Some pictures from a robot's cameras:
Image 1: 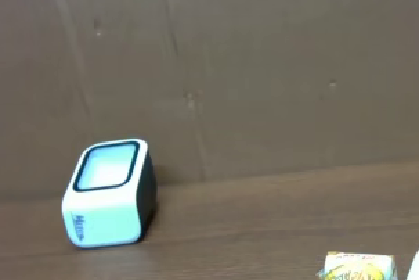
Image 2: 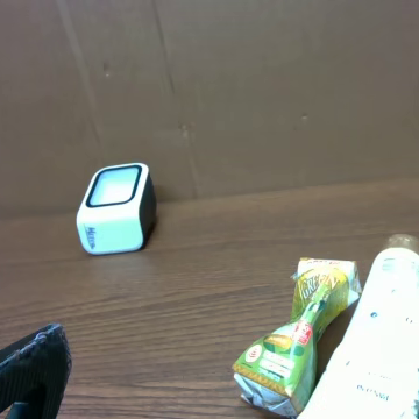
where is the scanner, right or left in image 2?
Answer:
Left
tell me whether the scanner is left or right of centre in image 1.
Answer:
Left
